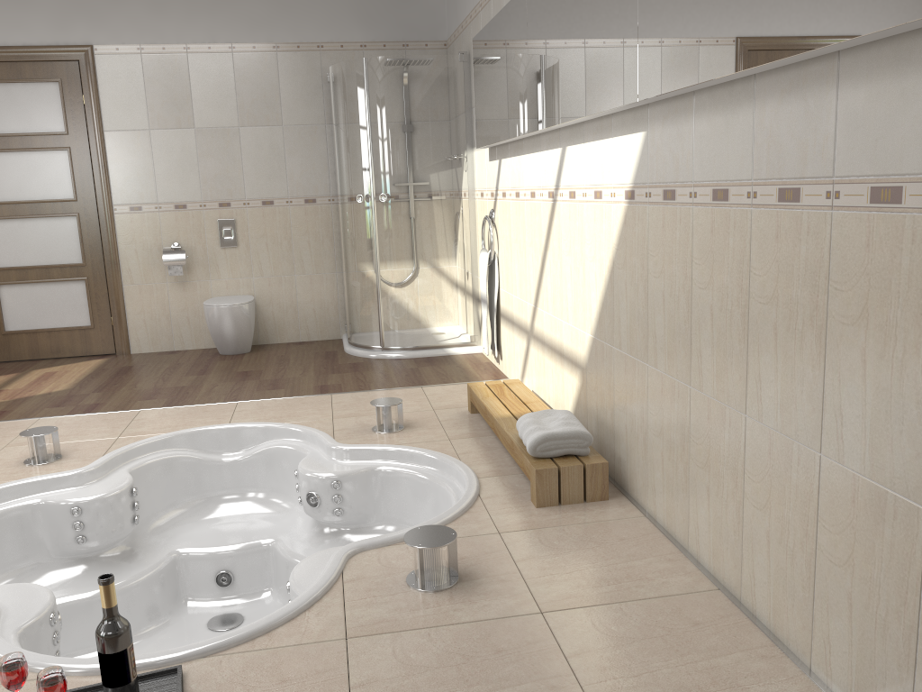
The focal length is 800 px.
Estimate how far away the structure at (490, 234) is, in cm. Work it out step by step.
Opposite edges: (493, 209), (487, 263)
True size: about 32.3 cm
Size in the image = sqrt((493 - 487)^2 + (263 - 209)^2) = 54 px
Distance from the camera = focal length * true size / size in the image = 800 * 32.3 / 54 = 478.5 cm
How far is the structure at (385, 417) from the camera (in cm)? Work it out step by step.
Opposite edges: (386, 397), (386, 433)
True size: about 16.7 cm
Size in the image = 433 - 397 = 36 px
Distance from the camera = focal length * true size / size in the image = 800 * 16.7 / 36 = 371.1 cm
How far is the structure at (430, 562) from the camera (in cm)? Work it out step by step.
Opposite edges: (430, 525), (430, 591)
True size: about 18.6 cm
Size in the image = 591 - 525 = 66 px
Distance from the camera = focal length * true size / size in the image = 800 * 18.6 / 66 = 225.5 cm
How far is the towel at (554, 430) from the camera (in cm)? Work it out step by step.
Opposite edges: (520, 437), (589, 432)
True size: about 25.8 cm
Size in the image = sqrt((589 - 520)^2 + (437 - 432)^2) = 69 px
Distance from the camera = focal length * true size / size in the image = 800 * 25.8 / 69 = 299.1 cm
